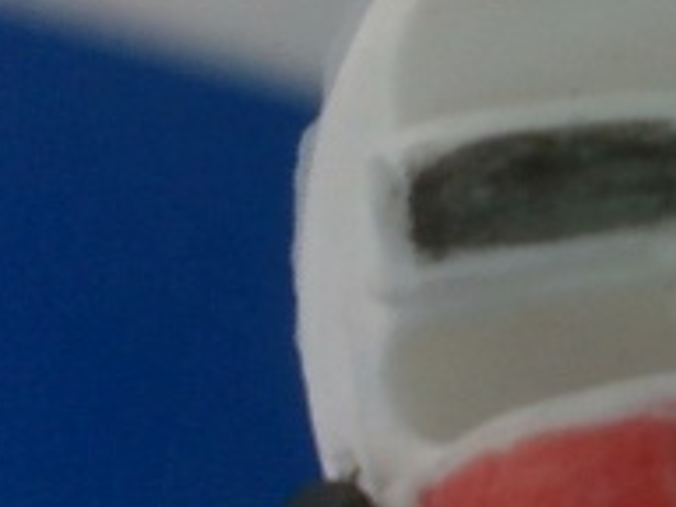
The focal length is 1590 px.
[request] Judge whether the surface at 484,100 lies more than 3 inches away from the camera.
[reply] yes
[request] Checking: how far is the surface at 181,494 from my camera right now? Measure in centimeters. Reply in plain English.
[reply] The distance between the lens and the surface at 181,494 is 19 centimeters.
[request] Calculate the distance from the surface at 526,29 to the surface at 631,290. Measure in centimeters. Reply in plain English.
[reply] Straight-line distance, the surface at 526,29 to the surface at 631,290: 2 centimeters.
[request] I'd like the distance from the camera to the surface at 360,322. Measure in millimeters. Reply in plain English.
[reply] The z-distance from the camera to the surface at 360,322 is 121 millimeters.
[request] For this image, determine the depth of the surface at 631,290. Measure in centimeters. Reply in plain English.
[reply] From the lens, the surface at 631,290 is about 11 centimeters away.
